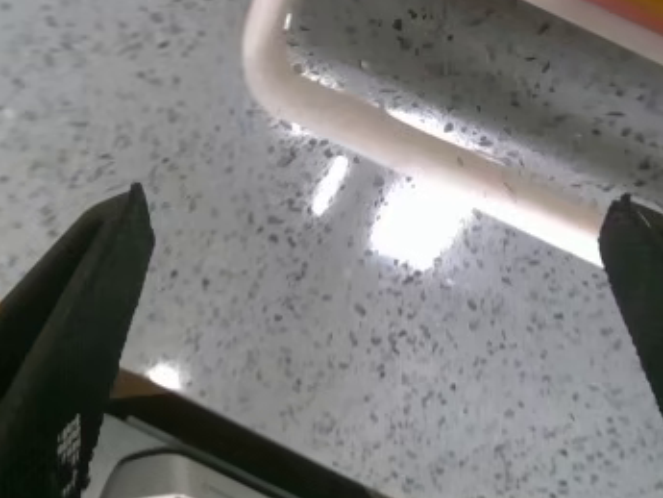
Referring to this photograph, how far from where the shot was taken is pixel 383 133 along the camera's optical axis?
0.502 feet

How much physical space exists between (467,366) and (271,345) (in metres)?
0.07

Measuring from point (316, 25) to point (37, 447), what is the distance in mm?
138

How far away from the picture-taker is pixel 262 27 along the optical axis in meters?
0.14

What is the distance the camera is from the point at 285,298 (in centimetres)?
22.5

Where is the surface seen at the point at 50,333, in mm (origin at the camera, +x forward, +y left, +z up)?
(86, 39, -12)

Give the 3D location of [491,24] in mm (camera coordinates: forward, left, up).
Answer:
(169, -43, 61)

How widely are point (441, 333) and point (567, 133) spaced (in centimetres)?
8.0

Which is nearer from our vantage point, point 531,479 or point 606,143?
point 606,143

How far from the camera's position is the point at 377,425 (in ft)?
0.80

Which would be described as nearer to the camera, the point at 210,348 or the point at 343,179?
the point at 343,179

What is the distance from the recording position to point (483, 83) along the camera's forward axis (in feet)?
0.58

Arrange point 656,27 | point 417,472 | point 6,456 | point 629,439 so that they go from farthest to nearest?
point 417,472, point 629,439, point 656,27, point 6,456

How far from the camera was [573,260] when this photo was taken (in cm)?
19.7

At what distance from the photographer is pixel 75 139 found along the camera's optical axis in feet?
0.69

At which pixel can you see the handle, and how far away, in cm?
(489, 179), 15.3 cm

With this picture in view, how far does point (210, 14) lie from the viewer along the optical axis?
0.597ft

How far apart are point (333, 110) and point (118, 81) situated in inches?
3.33
